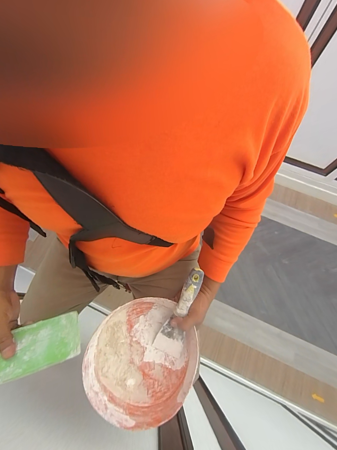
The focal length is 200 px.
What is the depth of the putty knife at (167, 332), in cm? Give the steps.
Edge pixels: (202, 270), (164, 352)
Physical span across the line of sight ≈ 18.7 cm
Apparent span = √((202 - 164)² + (352 - 270)²) = 90 px
Depth = focal length · physical span / apparent span = 200 · 18.7 / 90 = 41.6 cm
